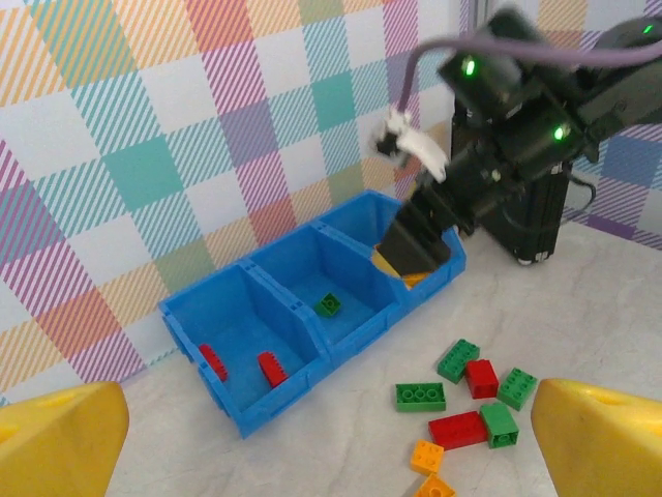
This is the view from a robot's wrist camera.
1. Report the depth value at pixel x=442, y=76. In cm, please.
31.5 centimeters or so.
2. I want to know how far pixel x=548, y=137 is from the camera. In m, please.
Depth: 0.304 meters.
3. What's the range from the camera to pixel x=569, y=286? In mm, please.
Pixel x=569, y=286 sits about 683 millimeters away.
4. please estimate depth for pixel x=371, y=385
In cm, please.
The camera is 58.6 centimeters from pixel x=371, y=385.
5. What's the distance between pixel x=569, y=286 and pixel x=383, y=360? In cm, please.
Roughly 34.9 centimeters.
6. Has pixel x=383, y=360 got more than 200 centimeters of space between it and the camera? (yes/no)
no
